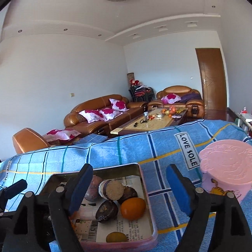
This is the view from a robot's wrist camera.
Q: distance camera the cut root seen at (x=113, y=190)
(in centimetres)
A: The camera is 16.2 centimetres from the cut root seen at (x=113, y=190).
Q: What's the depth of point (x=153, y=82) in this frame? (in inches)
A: About 156.5 inches from the camera.
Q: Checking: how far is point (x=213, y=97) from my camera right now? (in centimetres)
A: I'd estimate 307.8 centimetres.
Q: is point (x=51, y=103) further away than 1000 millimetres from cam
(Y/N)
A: Y
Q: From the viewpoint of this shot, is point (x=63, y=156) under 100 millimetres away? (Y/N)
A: N
